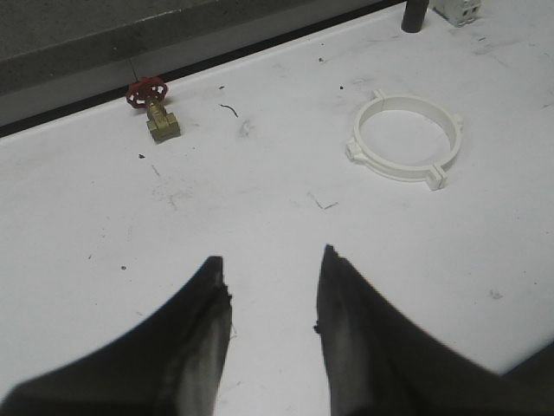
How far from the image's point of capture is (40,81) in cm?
50.0

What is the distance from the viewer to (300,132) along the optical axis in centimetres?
51.8

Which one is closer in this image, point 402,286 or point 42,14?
point 402,286

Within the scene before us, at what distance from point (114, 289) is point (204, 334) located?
34.7 cm

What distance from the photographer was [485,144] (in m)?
0.50

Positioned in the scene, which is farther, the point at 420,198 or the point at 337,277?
the point at 420,198

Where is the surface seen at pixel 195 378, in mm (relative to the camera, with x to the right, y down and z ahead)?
(-15, 35, 80)

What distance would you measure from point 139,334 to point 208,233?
1.186 feet

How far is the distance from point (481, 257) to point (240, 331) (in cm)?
23.9

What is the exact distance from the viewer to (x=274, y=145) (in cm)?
50.7

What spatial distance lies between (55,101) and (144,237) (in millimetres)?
235

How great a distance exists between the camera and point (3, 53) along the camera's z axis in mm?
467

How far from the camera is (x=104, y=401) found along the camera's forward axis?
0.185ft

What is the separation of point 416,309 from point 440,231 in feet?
0.29

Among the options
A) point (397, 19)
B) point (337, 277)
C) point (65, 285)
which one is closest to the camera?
point (337, 277)

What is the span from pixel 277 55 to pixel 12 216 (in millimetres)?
388

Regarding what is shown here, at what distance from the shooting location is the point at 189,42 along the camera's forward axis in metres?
0.56

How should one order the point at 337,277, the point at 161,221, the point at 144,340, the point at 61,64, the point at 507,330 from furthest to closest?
1. the point at 61,64
2. the point at 161,221
3. the point at 507,330
4. the point at 337,277
5. the point at 144,340

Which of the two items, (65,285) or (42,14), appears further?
(42,14)

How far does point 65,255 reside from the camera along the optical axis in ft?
1.39

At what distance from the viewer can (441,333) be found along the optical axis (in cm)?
36.8

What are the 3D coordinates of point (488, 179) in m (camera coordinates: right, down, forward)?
(0.229, -0.010, 0.465)

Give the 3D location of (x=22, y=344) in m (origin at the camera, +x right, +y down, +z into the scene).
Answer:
(-0.223, 0.136, 0.373)
